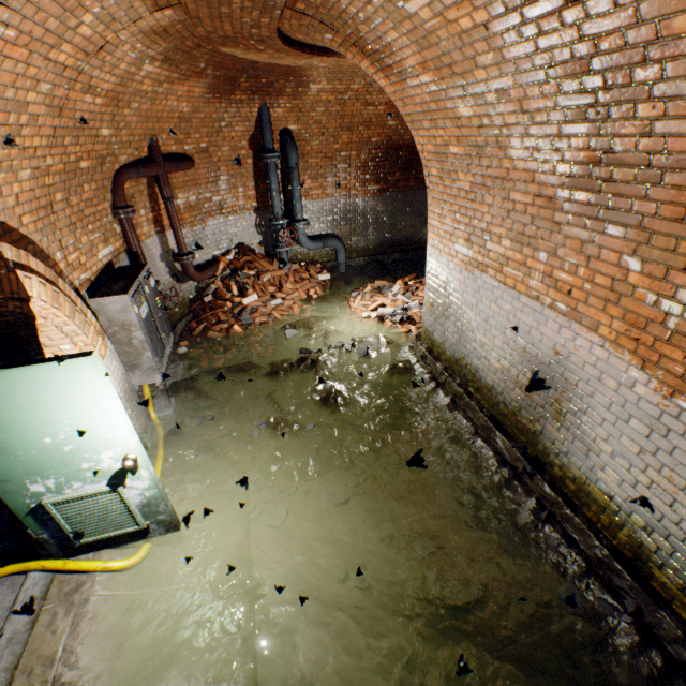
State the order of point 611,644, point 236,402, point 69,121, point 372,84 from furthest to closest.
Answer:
point 372,84 → point 236,402 → point 69,121 → point 611,644

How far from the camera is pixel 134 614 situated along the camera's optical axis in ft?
9.80

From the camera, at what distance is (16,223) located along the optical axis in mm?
2980

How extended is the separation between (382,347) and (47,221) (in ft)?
15.4

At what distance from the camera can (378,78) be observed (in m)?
3.96

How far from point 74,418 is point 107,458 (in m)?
0.46

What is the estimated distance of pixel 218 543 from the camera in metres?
3.63

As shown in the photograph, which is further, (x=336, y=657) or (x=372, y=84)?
(x=372, y=84)

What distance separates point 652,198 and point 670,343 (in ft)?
3.02

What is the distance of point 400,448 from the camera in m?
4.61

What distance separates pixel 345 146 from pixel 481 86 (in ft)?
20.1

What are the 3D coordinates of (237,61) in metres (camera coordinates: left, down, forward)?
(1.61, -4.28, 5.22)

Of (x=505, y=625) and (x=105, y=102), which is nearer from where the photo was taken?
(x=505, y=625)

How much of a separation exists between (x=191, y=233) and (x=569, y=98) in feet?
21.8

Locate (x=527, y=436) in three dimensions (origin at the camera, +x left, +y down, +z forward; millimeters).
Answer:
(-2010, 1020, 3729)

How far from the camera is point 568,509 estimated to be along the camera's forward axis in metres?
3.21

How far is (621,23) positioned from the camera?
1.63 metres

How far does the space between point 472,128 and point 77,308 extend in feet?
13.4

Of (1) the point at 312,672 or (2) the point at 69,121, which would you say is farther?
(2) the point at 69,121

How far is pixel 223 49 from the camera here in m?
4.33

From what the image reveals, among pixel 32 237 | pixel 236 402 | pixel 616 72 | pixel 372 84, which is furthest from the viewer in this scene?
pixel 372 84

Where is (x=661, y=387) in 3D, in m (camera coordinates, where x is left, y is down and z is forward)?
(-2.16, 0.30, 2.32)

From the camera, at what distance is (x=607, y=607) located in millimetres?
2742
